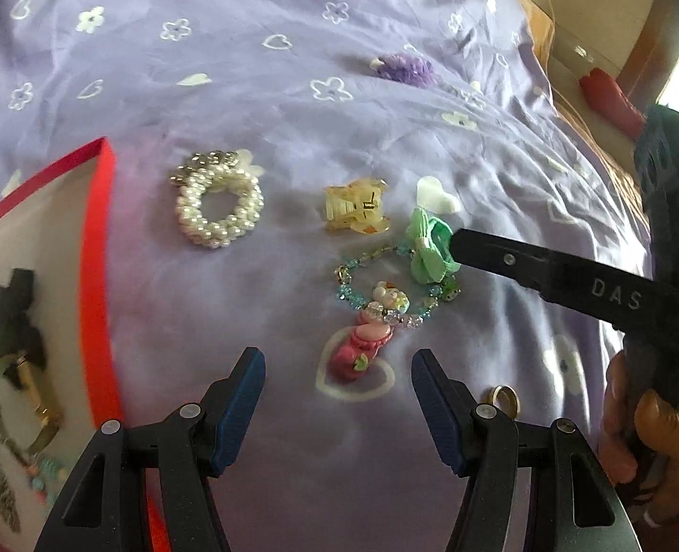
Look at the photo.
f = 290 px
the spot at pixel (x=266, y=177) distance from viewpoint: 0.18 m
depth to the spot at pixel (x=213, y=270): 0.15 m
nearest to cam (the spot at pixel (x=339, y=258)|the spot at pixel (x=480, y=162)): the spot at pixel (x=339, y=258)
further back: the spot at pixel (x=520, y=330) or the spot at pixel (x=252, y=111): the spot at pixel (x=252, y=111)
